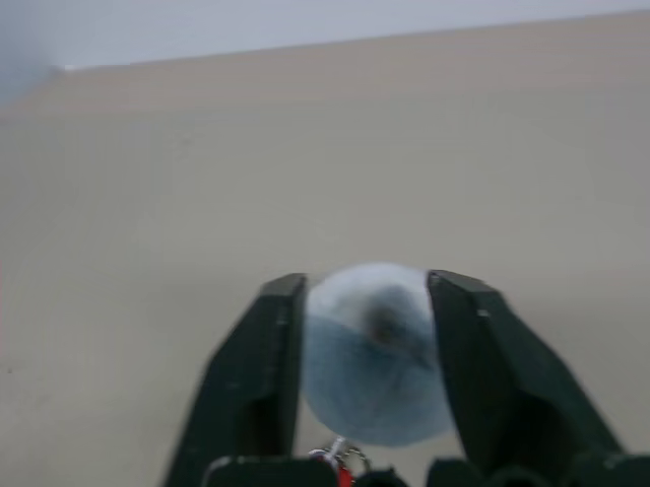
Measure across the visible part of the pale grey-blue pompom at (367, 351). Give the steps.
Actual size ≈ 4.5 cm
Opposite edges: (353, 267), (384, 445)
Size in pixels = √((384 - 353)² + (445 - 267)²) = 181 px
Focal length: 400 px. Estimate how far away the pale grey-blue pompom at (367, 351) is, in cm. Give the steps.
Depth = focal length · actual size / size in pixels = 400 · 4.5 / 181 = 9.9 cm
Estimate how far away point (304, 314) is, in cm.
9.2
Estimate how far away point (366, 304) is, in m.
0.105
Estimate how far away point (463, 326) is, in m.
0.078
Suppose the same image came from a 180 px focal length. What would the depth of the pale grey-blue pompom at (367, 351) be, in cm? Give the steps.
Depth = focal length · actual size / size in pixels = 180 · 4.5 / 181 = 4.5 cm
